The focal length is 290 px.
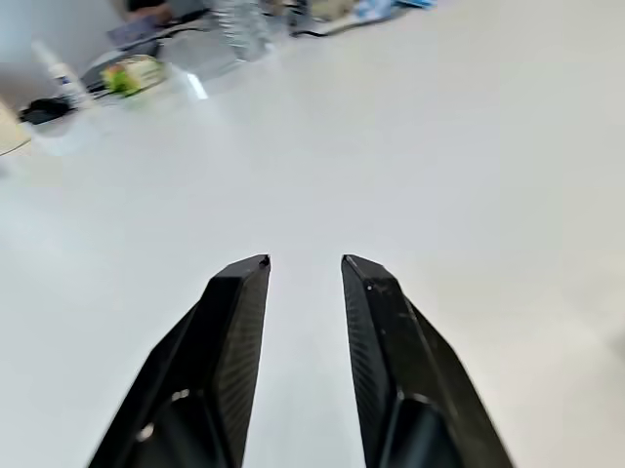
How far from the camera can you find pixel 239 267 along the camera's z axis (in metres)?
0.081

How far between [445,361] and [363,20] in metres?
0.557

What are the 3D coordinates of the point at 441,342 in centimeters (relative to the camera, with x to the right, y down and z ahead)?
(2.6, 1.9, 6.2)

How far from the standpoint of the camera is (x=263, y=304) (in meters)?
0.087

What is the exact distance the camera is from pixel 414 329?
0.202 ft

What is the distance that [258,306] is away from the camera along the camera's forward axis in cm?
8.1

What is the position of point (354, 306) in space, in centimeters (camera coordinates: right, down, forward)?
(1.0, 1.5, 7.8)

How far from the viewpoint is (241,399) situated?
2.56 inches

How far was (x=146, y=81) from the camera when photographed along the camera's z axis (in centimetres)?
55.9

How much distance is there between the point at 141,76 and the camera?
549 millimetres

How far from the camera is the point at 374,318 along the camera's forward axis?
63 millimetres

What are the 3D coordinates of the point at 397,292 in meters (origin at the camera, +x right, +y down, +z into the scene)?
(0.019, 0.010, 0.069)

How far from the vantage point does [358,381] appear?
0.230 feet
